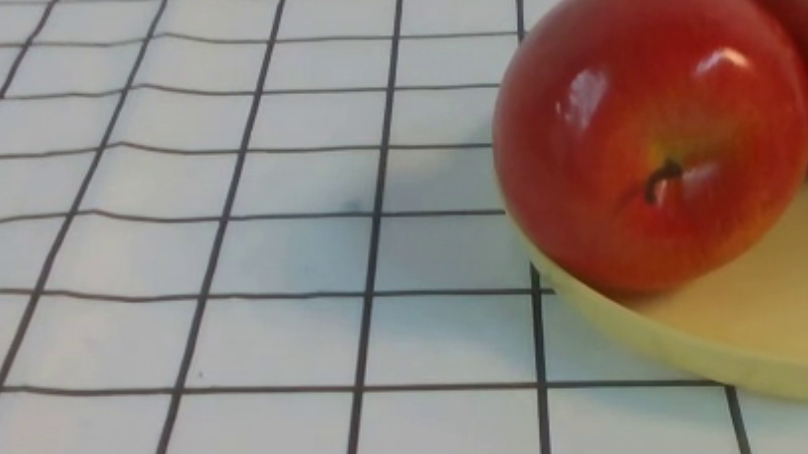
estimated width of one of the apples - 78 millimeters
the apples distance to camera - 289 millimeters
